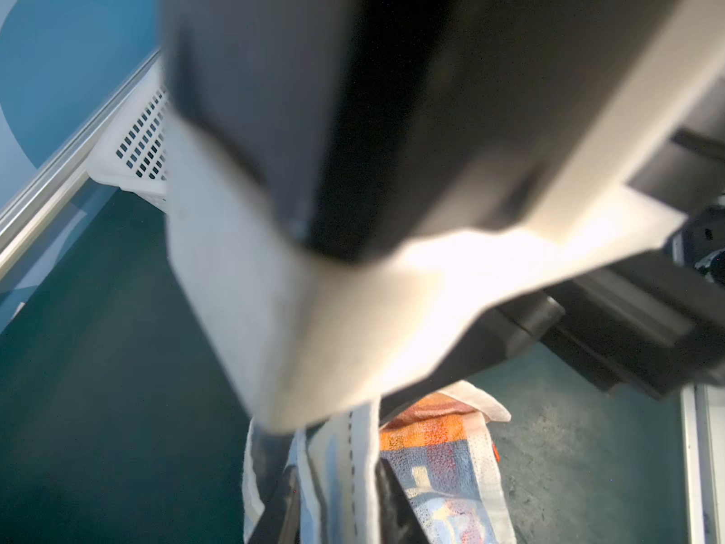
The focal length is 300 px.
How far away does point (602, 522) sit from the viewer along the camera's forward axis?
256 mm

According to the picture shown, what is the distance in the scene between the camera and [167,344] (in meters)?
0.319

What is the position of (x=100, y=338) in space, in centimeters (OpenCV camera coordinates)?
(-30.4, 7.1, 32.0)

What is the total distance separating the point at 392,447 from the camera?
0.686ft

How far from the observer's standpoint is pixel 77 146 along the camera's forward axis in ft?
1.162

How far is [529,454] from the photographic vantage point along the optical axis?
27.8cm

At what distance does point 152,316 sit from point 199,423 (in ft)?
0.448

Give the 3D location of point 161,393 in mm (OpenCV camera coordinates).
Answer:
(-213, 120, 293)

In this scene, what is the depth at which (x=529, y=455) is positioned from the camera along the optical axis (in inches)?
10.93

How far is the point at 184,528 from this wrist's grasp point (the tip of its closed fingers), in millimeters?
262

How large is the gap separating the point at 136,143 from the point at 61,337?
0.762 feet

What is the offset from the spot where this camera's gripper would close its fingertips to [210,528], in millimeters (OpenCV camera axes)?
(-125, 153, 152)

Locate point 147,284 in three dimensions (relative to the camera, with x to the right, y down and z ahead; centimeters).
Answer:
(-26.9, 1.5, 35.4)

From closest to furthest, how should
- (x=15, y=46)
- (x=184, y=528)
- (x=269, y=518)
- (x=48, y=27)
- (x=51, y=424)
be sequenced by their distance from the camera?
1. (x=269, y=518)
2. (x=184, y=528)
3. (x=51, y=424)
4. (x=15, y=46)
5. (x=48, y=27)

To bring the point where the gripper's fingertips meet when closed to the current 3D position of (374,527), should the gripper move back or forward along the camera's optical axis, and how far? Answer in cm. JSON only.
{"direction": "back", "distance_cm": 2.6}

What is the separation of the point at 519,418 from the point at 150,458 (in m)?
0.356

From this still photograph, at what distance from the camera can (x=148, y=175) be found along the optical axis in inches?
14.26

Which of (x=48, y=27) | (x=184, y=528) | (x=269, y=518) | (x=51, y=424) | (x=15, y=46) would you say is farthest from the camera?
(x=48, y=27)

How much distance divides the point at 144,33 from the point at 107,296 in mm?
362

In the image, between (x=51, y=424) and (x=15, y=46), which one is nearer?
(x=51, y=424)

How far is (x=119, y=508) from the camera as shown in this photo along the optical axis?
0.245 meters

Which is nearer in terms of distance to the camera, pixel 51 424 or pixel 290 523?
pixel 290 523

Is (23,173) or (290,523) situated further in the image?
(23,173)

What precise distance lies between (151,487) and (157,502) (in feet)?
0.047

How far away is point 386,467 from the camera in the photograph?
0.074m

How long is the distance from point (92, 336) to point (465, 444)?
1.331 feet

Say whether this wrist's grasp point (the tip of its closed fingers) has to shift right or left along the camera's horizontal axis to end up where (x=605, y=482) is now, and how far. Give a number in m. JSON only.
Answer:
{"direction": "right", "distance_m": 0.218}
